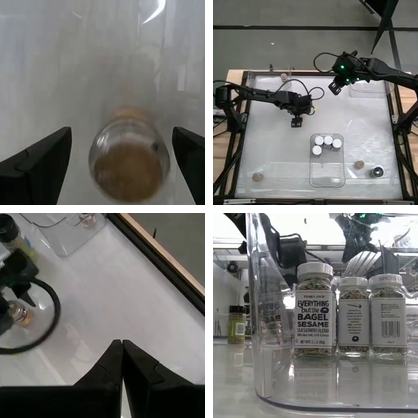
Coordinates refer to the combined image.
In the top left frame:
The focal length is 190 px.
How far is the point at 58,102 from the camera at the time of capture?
144mm

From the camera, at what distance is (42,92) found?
14.5 centimetres

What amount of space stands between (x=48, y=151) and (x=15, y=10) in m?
0.118

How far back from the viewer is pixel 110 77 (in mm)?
135

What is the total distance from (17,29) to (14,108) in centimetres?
6.1

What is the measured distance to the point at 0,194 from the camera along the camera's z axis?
0.148 feet

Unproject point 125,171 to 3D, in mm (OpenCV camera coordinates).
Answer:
(11, 31, 84)

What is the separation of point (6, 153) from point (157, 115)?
0.129 m

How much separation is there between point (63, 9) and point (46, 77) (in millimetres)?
51

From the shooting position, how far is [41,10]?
0.136 m

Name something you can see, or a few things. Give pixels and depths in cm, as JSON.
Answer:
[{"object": "tan-capped jar", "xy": [129, 159], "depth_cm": 8.3}]

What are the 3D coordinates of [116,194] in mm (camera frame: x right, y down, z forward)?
(7, 44, 86)

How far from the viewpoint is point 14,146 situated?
156 millimetres

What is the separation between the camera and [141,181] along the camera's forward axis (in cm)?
8.3

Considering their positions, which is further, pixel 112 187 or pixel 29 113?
pixel 29 113

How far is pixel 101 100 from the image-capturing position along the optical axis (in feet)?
0.455

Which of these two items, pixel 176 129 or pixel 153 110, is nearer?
pixel 176 129

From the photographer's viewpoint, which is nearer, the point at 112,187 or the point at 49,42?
the point at 112,187
